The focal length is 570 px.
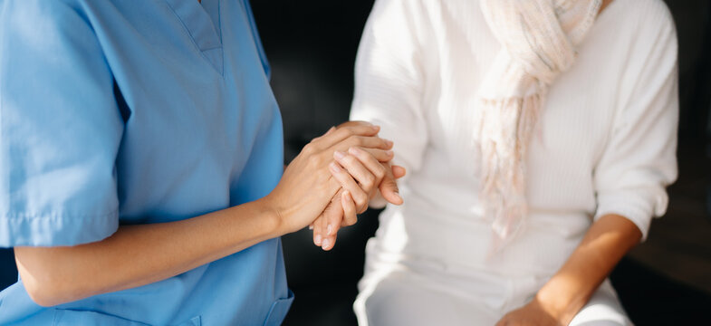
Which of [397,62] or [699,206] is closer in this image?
[397,62]

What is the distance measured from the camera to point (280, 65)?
4.89 ft

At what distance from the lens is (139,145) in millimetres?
746

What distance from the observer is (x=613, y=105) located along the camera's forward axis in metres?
1.28

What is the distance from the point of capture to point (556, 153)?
50.0 inches

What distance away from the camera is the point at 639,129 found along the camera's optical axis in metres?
1.26

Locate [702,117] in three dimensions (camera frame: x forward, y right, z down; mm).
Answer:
(4873, 2967, -391)

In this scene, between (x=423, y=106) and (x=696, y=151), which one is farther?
(x=696, y=151)

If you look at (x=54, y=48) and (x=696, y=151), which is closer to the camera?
(x=54, y=48)

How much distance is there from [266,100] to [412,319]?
0.56 metres

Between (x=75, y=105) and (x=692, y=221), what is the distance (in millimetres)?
3579

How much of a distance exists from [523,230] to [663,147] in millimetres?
365

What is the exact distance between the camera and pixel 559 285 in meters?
1.19

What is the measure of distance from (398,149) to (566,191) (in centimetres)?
40

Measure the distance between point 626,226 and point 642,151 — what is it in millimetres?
173

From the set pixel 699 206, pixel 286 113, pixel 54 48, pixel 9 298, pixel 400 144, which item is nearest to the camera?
pixel 54 48

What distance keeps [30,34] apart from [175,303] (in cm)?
42

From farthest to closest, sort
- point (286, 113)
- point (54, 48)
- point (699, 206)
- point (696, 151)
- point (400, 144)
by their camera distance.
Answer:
point (696, 151) → point (699, 206) → point (286, 113) → point (400, 144) → point (54, 48)

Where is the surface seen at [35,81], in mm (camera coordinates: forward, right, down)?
(639, -358, -92)

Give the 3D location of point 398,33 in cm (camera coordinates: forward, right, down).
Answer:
(125, 9, -28)

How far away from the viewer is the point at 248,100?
0.96 meters

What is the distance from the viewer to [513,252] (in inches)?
50.1

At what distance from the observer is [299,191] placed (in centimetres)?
94
